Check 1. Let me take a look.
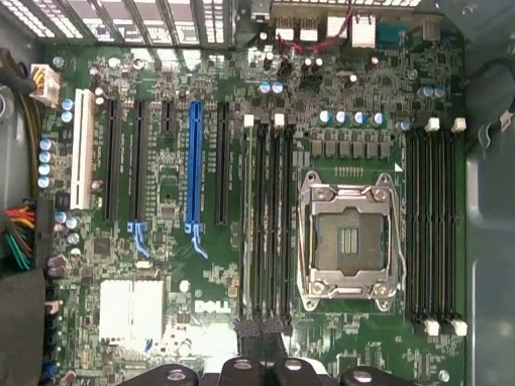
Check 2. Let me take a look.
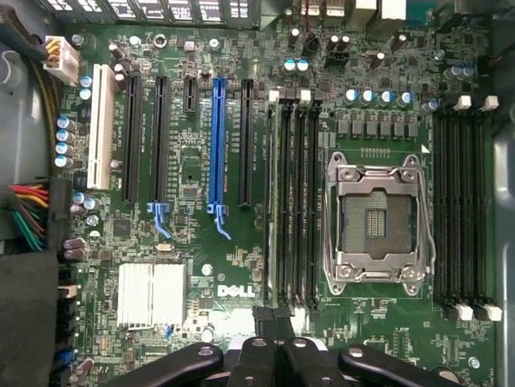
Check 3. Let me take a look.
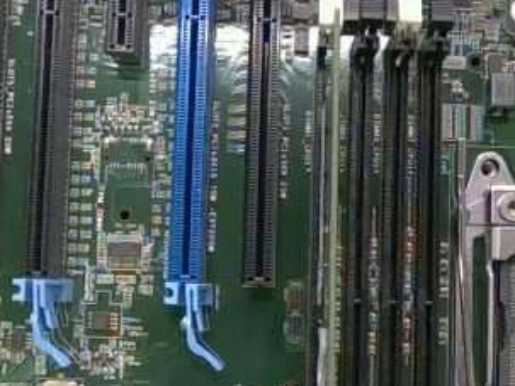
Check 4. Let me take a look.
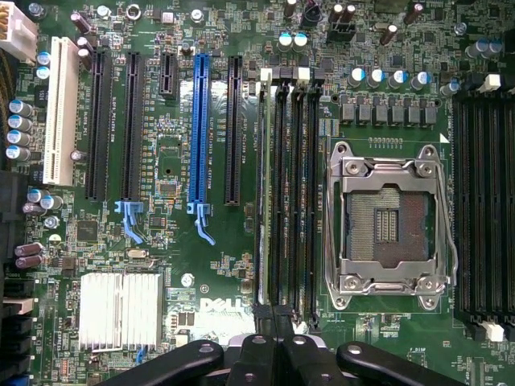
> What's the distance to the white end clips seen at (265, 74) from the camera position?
About 0.182 meters from the camera.
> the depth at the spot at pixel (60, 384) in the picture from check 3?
Roughly 0.193 meters.
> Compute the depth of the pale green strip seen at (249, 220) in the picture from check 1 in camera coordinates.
The camera is 0.299 meters from the pale green strip seen at (249, 220) in the picture from check 1.
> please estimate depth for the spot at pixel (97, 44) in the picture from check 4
0.199 meters.
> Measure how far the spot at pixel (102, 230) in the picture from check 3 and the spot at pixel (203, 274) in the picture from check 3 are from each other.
The distance is about 0.033 meters.
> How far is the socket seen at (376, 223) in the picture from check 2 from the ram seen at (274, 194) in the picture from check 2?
I get 0.084 meters.
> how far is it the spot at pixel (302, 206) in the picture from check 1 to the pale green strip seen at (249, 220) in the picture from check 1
The distance is about 0.041 meters.
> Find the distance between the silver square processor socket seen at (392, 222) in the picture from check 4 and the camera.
0.197 meters or so.
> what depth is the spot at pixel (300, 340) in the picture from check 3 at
0.193 meters, roughly.
